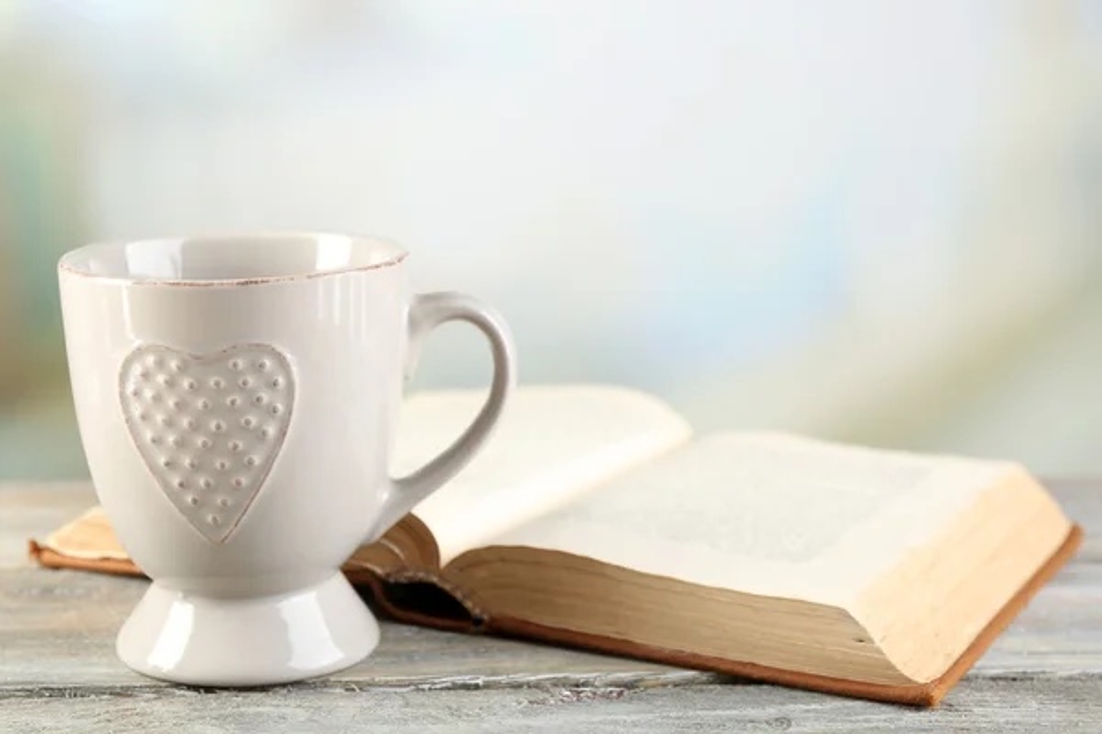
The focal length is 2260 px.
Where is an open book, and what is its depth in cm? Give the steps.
Pixel: (702, 547)
Endpoints: (33, 547), (1055, 569)
Apparent size = √((1055 − 33)² + (569 − 547)²) = 1022 px
True size ≈ 28.5 cm
Distance = focal length × true size / apparent size = 2260 × 28.5 / 1022 = 63.0 cm
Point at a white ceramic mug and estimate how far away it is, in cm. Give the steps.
Pixel: (254, 435)
Endpoints: (243, 681), (261, 237)
Apparent size = √((261 − 243)² + (681 − 237)²) = 444 px
True size ≈ 11.3 cm
Distance = focal length × true size / apparent size = 2260 × 11.3 / 444 = 57.5 cm
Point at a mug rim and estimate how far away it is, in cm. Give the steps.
Pixel: (87, 252)
Endpoints: (57, 263), (406, 252)
Apparent size = √((406 − 57)² + (263 − 252)²) = 349 px
True size ≈ 9.0 cm
Distance = focal length × true size / apparent size = 2260 × 9.0 / 349 = 58.3 cm
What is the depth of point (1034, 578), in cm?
66.0
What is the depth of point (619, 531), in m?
0.631
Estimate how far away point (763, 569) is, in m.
0.600
